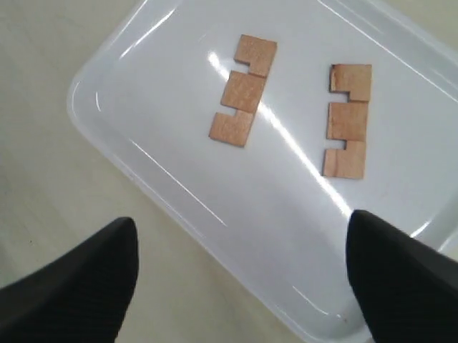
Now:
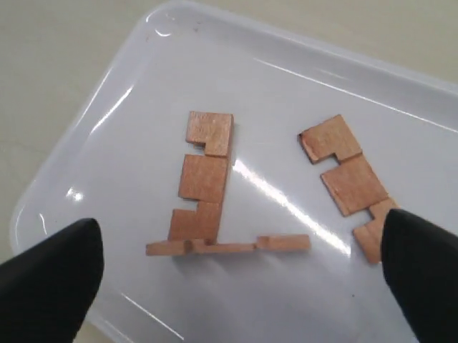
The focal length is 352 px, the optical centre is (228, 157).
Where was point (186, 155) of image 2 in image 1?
[232, 71]
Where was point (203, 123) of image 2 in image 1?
[251, 47]
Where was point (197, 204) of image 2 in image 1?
[236, 111]
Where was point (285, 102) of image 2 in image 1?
[325, 41]
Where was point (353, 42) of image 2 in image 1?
[397, 0]
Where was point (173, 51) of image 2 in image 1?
out of view
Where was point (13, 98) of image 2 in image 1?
out of view
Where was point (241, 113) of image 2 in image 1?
[286, 42]
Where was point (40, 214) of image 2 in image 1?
[96, 92]
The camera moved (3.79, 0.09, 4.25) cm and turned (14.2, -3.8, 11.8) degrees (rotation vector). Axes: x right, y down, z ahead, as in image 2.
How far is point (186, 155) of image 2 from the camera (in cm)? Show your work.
Match in image 1: (232, 71)
Lens distortion: small
With the camera's turn undone = (232, 71) rotated by (-14.2, 3.8, -11.8) degrees = (247, 158)
Parallax in x = 247 - 186 = 61 px
Pixels from centre = 247 - 228 = 19 px
Depth = (focal length × move right - pixels from centre × move ahead) / parallax = (352 × 3.79 - 19 × 4.25) / 61 = (1334.08 - 80.75) / 61 = 1253.33 / 61 = 20.5 cm
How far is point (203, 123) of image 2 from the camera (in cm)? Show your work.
Match in image 1: (251, 47)
Lens distortion: small
With the camera's turn undone = (251, 47) rotated by (-14.2, 3.8, -11.8) degrees = (260, 132)
Parallax in x = 260 - 203 = 57 px
Pixels from centre = 260 - 228 = 32 px
Depth = (focal length × move right - pixels from centre × move ahead) / parallax = (352 × 3.79 - 32 × 4.25) / 57 = (1334.08 - 136) / 57 = 1198.08 / 57 = 21.0 cm
